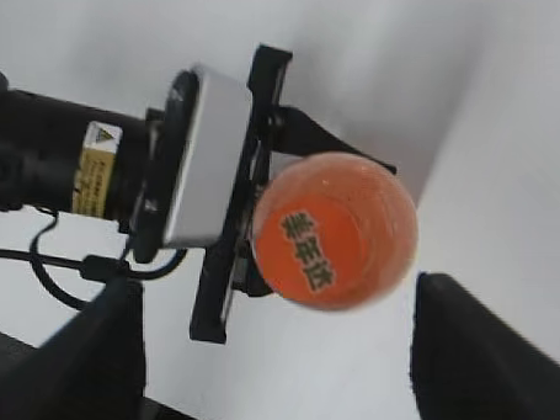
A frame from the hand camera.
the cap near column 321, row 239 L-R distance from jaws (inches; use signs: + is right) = +0.5
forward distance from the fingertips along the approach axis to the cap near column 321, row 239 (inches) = 1.6
